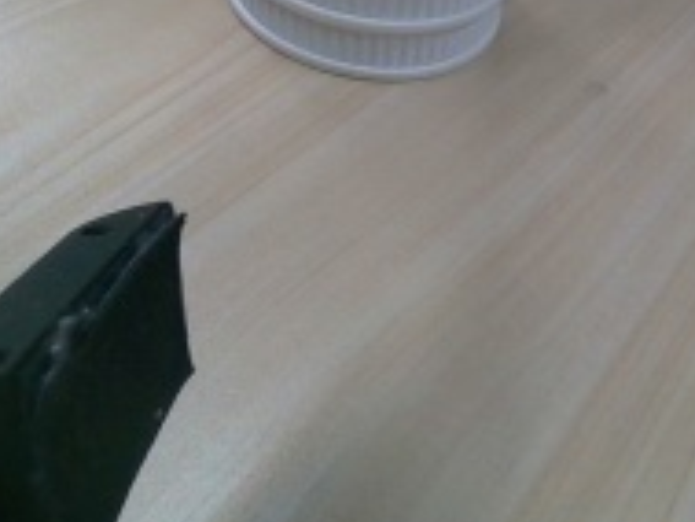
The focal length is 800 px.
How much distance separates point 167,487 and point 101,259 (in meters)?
0.06

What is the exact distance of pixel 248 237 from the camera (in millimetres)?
165

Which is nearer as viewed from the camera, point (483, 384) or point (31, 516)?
point (31, 516)

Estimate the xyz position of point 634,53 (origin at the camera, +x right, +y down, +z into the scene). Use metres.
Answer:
(0.083, -0.060, 0.221)

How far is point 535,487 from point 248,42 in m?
0.13

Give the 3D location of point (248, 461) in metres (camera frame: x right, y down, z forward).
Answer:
(-0.016, 0.033, 0.138)

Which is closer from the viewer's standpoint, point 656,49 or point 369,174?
point 369,174

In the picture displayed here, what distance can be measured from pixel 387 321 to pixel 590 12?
132 millimetres

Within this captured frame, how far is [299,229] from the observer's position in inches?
6.62

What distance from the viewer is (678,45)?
227mm

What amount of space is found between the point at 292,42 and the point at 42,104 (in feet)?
0.20

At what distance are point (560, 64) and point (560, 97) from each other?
14 mm

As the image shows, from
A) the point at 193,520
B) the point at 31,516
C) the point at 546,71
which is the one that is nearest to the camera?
the point at 31,516

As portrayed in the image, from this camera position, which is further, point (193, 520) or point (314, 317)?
point (314, 317)

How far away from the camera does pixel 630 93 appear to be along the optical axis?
0.689 feet

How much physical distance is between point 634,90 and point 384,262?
97 millimetres

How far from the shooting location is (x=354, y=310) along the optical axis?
158mm

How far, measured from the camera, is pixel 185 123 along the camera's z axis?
0.18 m

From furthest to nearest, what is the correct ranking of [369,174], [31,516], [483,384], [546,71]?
1. [546,71]
2. [369,174]
3. [483,384]
4. [31,516]

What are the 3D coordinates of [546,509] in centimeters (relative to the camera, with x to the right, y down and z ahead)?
(3.4, 4.2, 13.8)

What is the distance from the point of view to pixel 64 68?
18.8cm

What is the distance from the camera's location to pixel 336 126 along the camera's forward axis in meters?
0.19

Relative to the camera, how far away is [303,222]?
16.9cm
